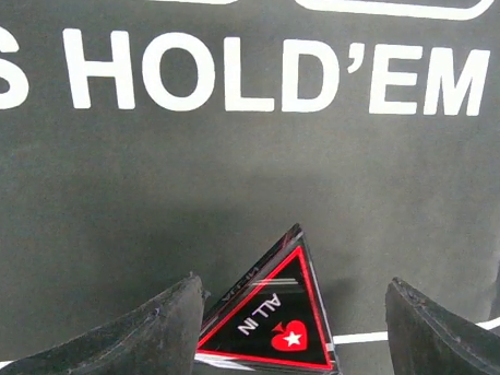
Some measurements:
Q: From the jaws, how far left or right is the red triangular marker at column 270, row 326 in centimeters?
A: It comes to 0.8 cm to the left.
